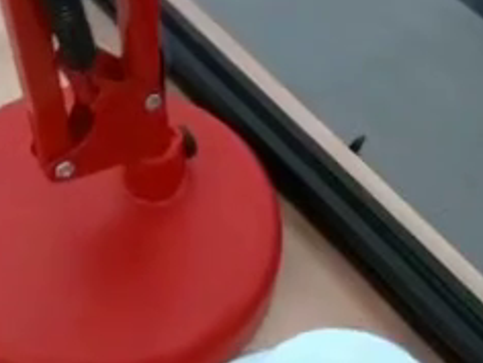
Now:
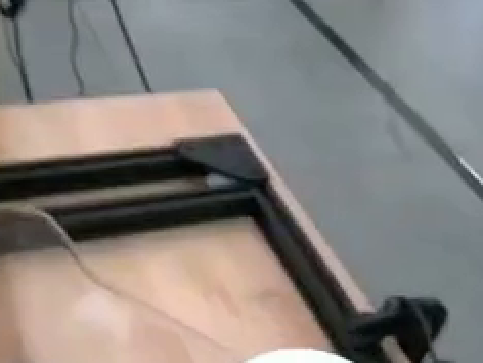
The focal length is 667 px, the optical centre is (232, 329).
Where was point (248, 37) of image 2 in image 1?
out of view
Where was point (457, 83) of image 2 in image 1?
out of view
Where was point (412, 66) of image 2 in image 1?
out of view
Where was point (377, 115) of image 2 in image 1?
out of view
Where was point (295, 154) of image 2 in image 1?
out of view
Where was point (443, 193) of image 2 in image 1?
out of view
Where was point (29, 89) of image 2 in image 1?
out of view
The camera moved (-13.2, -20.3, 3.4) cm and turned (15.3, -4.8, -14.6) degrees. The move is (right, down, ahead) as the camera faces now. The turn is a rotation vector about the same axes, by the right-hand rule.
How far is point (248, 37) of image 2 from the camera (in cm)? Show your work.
Match in image 1: out of view, so can't triangulate
Depth ~ 270.7 cm
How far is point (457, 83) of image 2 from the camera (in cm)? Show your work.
Match in image 1: out of view, so can't triangulate
Depth ~ 273.0 cm
